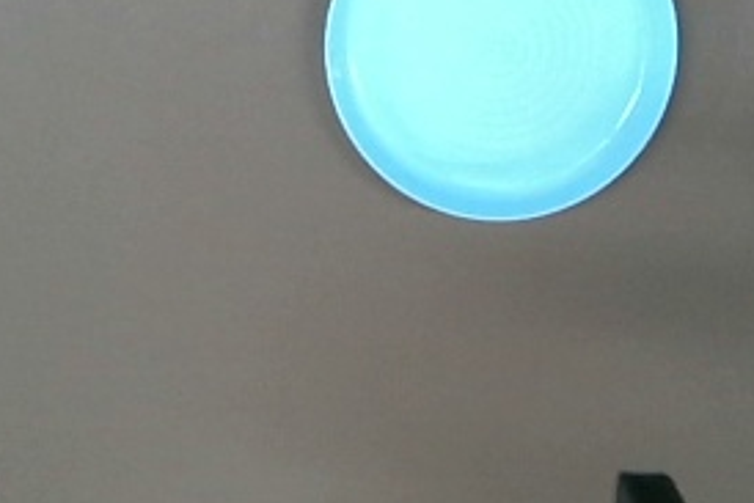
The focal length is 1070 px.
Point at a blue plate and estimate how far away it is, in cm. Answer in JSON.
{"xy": [502, 20], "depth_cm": 57.6}
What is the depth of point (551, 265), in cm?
60.0
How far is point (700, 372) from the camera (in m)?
0.60
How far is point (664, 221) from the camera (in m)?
0.59
